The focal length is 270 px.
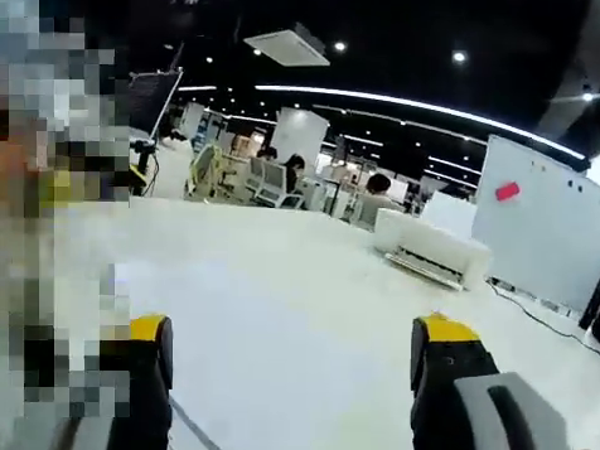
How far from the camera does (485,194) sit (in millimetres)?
935

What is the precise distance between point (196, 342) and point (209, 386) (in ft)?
0.236

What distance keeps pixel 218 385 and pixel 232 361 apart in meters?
0.046

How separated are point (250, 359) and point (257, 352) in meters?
0.019

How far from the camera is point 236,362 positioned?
26.2cm

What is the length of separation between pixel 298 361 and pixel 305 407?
8.1 cm

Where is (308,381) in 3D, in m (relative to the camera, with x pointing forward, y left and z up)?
(0.264, -0.011, -0.178)

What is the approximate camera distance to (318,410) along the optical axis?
0.219 meters

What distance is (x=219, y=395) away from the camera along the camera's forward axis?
0.673ft

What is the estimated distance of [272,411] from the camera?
0.204 meters

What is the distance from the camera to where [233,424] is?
0.573 feet

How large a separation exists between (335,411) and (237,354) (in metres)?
0.128

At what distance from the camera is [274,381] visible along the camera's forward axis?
0.818 ft

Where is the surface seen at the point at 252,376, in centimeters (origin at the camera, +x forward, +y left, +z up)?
(24.7, 4.8, -16.3)

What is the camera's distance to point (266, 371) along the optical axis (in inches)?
10.34

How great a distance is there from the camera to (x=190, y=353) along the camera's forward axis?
0.815 feet

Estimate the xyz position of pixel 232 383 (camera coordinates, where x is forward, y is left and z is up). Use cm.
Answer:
(22.7, 6.5, -16.1)
